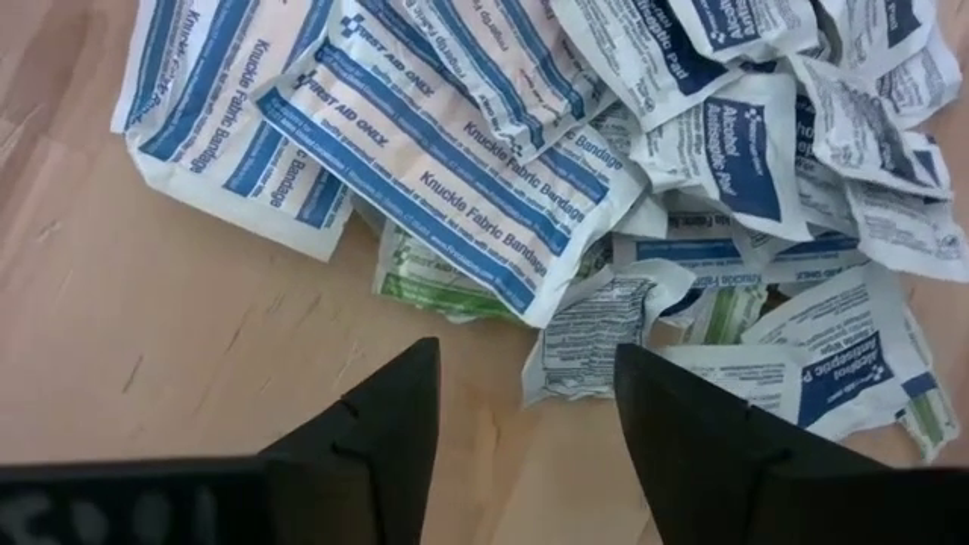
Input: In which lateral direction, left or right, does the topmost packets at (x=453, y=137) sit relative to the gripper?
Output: Confirmed: left.
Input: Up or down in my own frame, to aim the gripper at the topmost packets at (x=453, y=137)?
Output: The gripper should go up.
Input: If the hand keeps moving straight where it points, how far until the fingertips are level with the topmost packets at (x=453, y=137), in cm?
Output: Roughly 2.8 centimetres.
